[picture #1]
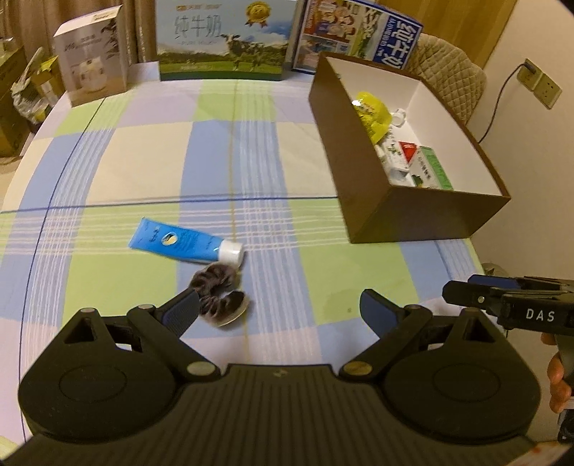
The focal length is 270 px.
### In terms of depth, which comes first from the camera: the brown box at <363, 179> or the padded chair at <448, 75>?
Looks like the brown box.

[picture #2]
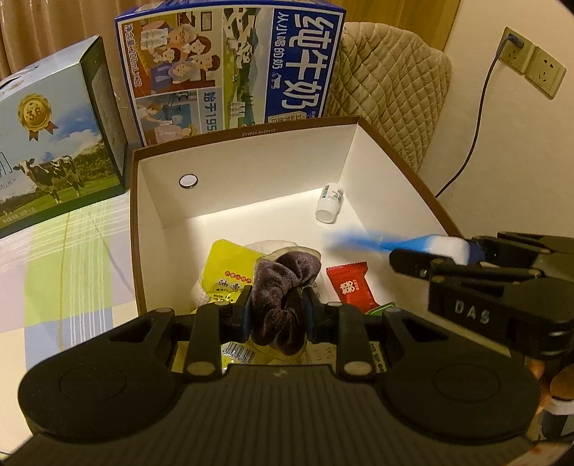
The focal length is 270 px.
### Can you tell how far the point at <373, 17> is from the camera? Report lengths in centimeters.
Around 36.8 cm.

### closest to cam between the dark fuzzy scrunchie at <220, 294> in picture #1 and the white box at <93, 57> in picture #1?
The dark fuzzy scrunchie, it seems.

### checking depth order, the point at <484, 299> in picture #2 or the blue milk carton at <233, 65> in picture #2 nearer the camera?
The point at <484, 299> in picture #2 is closer to the camera.

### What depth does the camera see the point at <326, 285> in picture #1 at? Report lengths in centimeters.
Looks like 30.6 cm.

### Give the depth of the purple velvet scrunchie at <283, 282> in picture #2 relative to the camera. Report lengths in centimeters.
It's about 13.5 cm away.

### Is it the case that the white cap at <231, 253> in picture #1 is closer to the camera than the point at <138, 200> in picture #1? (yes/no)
Yes

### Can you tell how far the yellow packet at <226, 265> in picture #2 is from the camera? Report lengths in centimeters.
About 19.4 cm from the camera.

